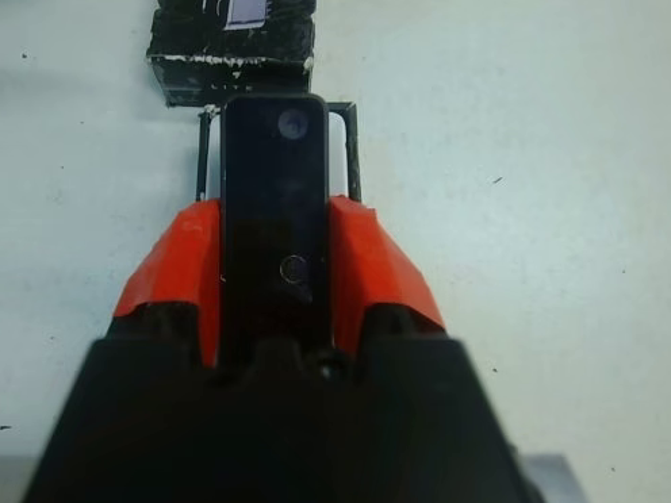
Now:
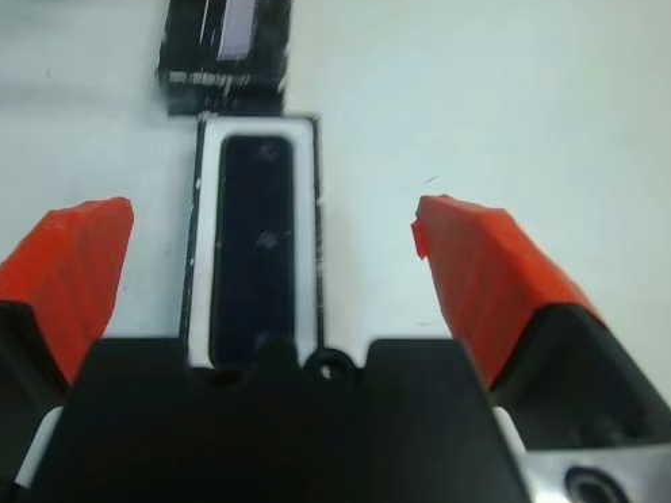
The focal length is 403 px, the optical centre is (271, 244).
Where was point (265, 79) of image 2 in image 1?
[286, 59]
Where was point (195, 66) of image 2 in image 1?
[197, 46]
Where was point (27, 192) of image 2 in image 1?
[3, 202]
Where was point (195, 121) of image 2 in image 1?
[199, 112]
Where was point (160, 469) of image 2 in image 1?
on the gripper
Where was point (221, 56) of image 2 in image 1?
[228, 31]
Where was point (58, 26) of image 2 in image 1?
out of view
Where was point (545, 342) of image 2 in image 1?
on the gripper
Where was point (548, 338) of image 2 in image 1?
on the gripper
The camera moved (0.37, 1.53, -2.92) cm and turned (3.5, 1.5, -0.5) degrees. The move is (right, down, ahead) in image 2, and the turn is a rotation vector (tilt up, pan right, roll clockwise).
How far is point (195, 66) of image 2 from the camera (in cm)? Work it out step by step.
In image 1: (197, 46)
Lens distortion: small
Corrected for the turn = (197, 46) rotated by (-3.5, -1.5, 0.5) degrees = (190, 74)
Disparity in y = 74 - 66 = 8 px, too small to triangulate
Depth by eye: about 16.8 cm
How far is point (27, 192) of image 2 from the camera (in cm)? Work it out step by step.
In image 1: (3, 202)
Lens distortion: small
Corrected for the turn = (3, 202) rotated by (-3.5, -1.5, 0.5) degrees = (-11, 224)
Disparity in x = -11 - 27 = -38 px
Pixels from centre = -11 - 271 = -282 px
Depth = (focal length * move right - pixels from centre * move ahead) / disparity = (403 * 0.37 - (-282) * (-2.92)) / (-38) = (149.11 - 823.44) / (-38) = -674.33 / (-38) = 17.7 cm
